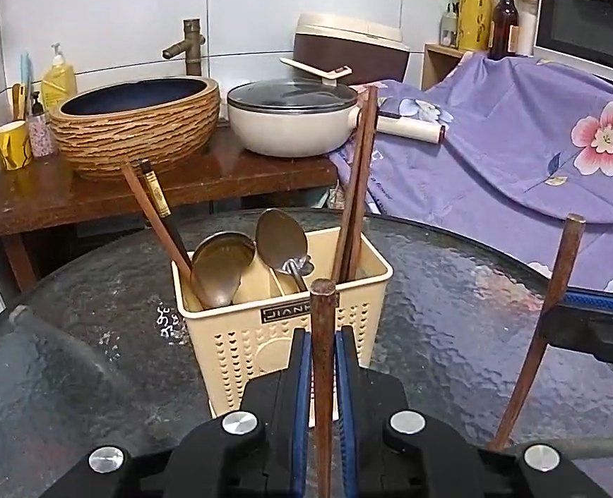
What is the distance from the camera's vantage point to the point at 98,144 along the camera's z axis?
732 millimetres

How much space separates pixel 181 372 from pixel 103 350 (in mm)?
99

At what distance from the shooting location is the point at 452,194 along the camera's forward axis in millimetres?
845

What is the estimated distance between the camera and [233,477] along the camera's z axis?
7.0 cm

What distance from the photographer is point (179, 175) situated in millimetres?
825

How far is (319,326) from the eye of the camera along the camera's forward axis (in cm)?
11.7

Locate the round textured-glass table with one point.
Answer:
(58, 388)

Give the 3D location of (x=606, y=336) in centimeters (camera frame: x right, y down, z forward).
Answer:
(10.0, 3.1, 11.8)

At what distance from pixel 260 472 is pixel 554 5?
1205mm

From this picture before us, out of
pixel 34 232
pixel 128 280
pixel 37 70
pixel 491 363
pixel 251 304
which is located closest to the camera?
pixel 251 304

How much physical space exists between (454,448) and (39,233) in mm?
999

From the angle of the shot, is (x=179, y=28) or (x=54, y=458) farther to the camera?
(x=179, y=28)

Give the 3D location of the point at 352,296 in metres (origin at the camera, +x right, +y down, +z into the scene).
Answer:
(0.031, 0.032, 0.287)

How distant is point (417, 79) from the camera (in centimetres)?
133.9

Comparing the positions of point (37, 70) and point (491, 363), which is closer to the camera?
point (491, 363)

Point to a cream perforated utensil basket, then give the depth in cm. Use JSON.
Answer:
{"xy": [255, 353], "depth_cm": 28.8}

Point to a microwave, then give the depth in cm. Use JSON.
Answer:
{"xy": [609, 29], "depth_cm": 71.6}

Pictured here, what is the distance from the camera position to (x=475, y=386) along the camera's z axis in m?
0.392

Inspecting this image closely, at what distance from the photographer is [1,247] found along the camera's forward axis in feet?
2.682

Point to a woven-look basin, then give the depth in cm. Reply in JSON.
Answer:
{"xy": [135, 126], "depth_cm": 72.7}

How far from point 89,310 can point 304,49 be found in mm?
827

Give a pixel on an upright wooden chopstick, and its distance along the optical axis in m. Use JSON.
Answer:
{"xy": [324, 310], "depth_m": 0.115}

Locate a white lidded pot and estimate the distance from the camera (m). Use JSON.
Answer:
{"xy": [292, 120], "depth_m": 0.806}
